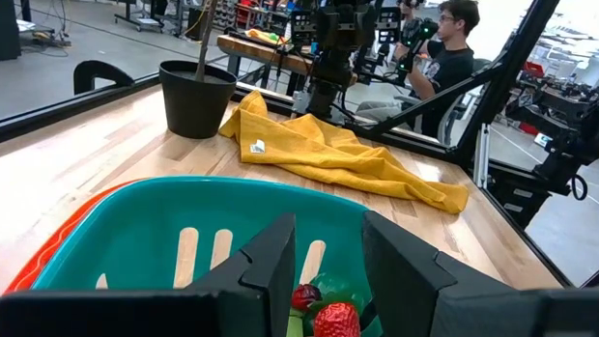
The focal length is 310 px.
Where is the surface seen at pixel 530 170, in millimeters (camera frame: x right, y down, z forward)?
(612, 5, 807)

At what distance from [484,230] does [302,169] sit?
30.6cm

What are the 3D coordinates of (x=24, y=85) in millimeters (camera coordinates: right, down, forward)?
(-2159, -653, 2486)

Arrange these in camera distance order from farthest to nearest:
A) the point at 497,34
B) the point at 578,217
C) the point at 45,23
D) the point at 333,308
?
the point at 45,23
the point at 497,34
the point at 578,217
the point at 333,308

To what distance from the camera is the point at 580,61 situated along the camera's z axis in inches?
166.65

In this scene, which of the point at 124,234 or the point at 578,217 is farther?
the point at 578,217

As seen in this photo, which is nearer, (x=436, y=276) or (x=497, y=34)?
(x=436, y=276)

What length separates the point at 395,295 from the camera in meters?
0.08

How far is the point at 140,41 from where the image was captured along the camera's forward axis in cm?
482.8

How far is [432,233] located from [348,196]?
130 millimetres

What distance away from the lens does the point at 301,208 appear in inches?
10.01

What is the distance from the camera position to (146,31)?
5431mm

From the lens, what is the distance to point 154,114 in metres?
0.56

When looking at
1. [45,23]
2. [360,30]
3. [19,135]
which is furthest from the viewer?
[45,23]

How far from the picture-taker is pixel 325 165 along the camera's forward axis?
0.51 meters

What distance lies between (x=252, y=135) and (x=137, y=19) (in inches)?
243.44

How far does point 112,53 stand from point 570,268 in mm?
5080

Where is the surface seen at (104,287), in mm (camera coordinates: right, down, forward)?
(-126, 77, 202)

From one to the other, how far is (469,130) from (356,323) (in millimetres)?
656

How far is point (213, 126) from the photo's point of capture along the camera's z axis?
20.45 inches

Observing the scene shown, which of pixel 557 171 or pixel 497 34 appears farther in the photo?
pixel 497 34

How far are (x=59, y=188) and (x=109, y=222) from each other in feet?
0.60

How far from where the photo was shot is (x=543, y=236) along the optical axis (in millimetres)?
2562
